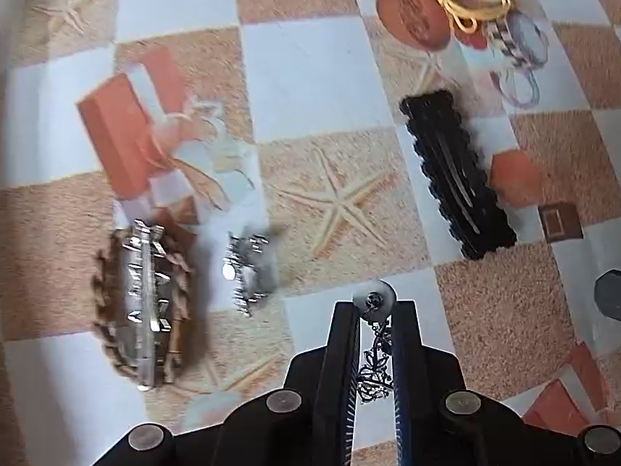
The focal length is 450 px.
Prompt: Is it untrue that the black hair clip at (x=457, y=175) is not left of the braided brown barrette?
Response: no

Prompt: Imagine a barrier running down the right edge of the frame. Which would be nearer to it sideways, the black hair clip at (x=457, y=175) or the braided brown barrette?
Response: the black hair clip

